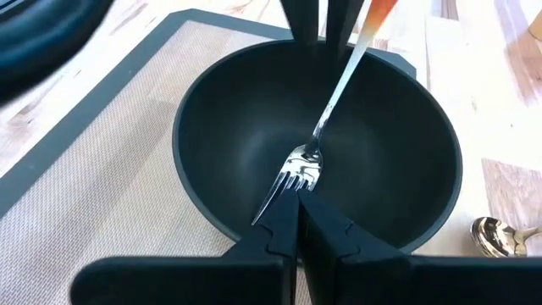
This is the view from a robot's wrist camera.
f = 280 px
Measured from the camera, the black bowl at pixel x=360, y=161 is 19.9 centimeters away.
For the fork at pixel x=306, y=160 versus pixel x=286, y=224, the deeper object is the fork at pixel x=306, y=160.
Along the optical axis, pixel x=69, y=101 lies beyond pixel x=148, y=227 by 6.2 centimeters.
